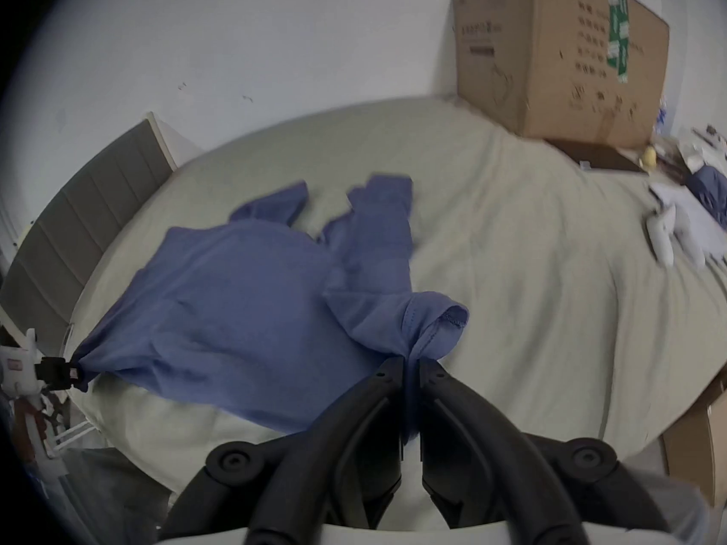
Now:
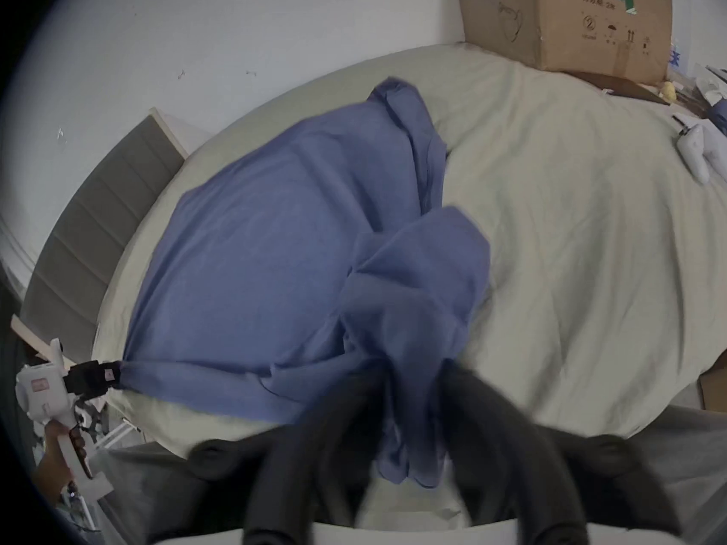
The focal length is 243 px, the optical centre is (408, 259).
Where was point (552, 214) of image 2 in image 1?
[495, 318]
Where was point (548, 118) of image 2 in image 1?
[515, 204]
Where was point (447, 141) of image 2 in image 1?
[412, 229]
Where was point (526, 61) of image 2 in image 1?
[509, 126]
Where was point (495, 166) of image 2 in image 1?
[452, 261]
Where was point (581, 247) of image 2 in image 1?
[516, 352]
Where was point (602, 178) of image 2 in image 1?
[555, 276]
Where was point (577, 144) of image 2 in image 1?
[538, 236]
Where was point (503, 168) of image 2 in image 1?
[459, 265]
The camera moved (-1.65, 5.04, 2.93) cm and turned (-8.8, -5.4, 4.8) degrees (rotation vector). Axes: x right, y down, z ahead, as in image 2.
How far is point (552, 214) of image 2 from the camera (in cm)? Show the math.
In image 1: (495, 318)
Lens distortion: too large to triangulate
Depth ≈ 17.6 cm
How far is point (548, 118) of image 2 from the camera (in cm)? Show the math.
In image 1: (515, 204)
Lens distortion: too large to triangulate
Depth ≈ 25.7 cm
